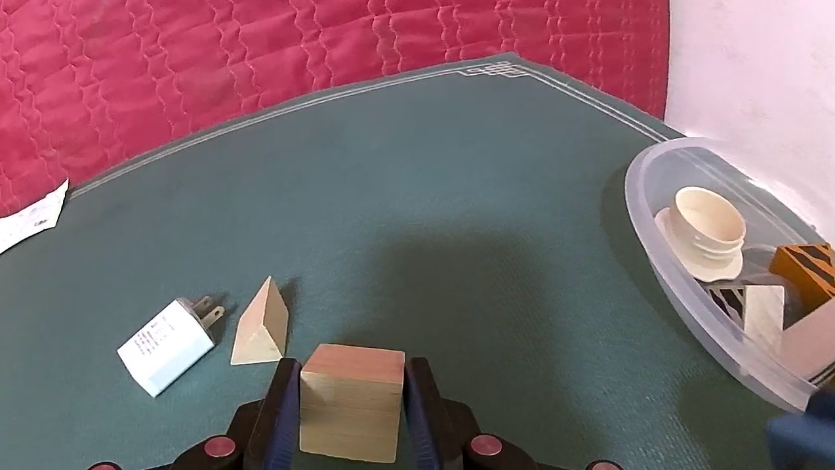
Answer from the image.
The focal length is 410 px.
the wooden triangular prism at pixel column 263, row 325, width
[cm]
Around 2.4 centimeters, I'd say.
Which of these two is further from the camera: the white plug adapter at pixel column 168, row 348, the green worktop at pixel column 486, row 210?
The green worktop is farther.
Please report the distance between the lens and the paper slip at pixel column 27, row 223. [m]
That's 0.375 meters.
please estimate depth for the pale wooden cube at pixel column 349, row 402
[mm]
The camera is 111 millimeters from the pale wooden cube at pixel column 349, row 402.
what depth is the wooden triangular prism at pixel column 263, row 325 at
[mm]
Roughly 171 millimeters.
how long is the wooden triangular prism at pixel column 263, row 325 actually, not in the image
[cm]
It's 4.1 centimeters long.
